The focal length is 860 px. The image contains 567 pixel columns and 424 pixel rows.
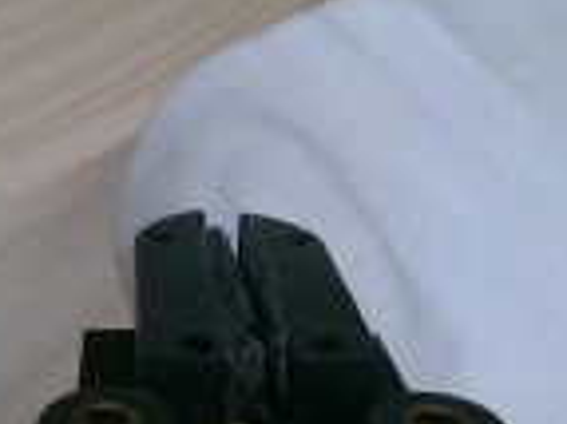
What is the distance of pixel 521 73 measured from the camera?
0.182 meters

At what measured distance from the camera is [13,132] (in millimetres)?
181

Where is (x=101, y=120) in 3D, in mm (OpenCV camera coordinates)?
(-41, -20, 190)

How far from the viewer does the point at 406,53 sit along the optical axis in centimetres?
17.4

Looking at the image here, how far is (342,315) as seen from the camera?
82mm

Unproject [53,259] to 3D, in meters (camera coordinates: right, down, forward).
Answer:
(-0.046, 0.009, 0.167)

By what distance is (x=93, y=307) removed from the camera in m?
0.164

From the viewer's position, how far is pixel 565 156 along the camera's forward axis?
0.597 feet

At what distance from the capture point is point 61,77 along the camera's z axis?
19.4cm

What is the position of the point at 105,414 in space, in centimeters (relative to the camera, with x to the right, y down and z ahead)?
(-1.5, 1.7, 7.1)

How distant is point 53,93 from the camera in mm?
190

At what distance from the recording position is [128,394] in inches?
2.77

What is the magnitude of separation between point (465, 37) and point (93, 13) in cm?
8.7
